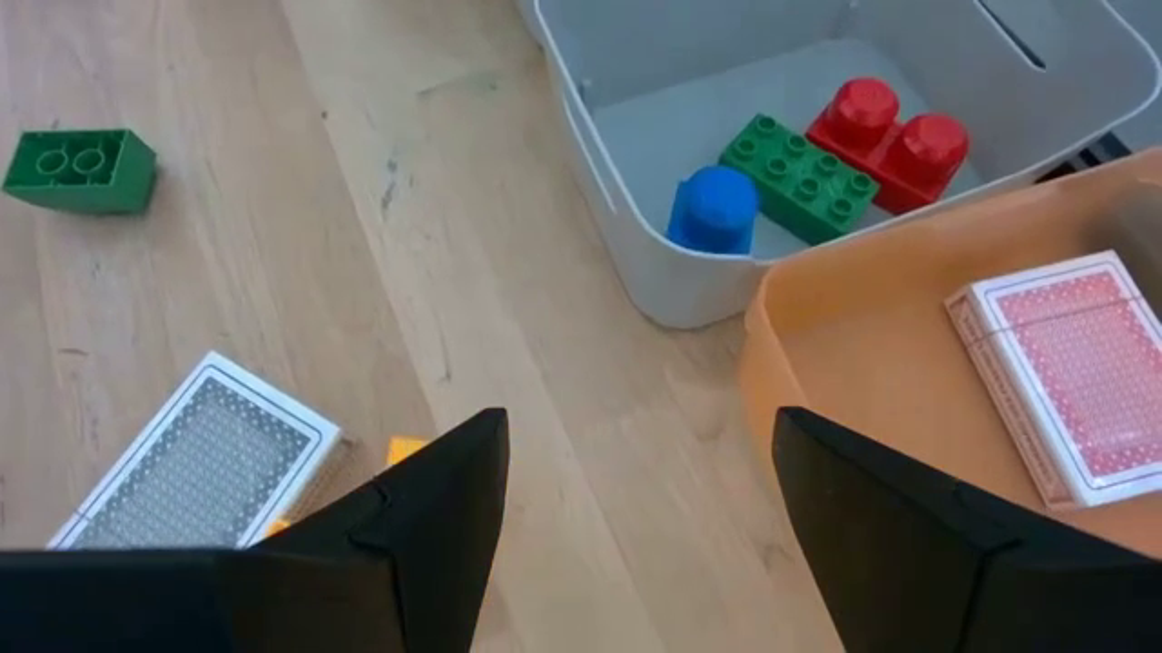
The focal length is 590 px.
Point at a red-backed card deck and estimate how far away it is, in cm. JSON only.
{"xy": [1063, 370], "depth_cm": 22.0}
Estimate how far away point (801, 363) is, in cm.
24.1
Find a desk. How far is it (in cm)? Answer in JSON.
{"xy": [220, 272], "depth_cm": 26.2}
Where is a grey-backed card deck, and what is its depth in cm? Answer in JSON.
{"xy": [191, 456], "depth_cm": 21.5}
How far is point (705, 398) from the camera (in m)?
0.240
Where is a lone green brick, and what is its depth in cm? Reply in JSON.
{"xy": [78, 167], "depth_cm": 26.1}
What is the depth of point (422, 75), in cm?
30.4
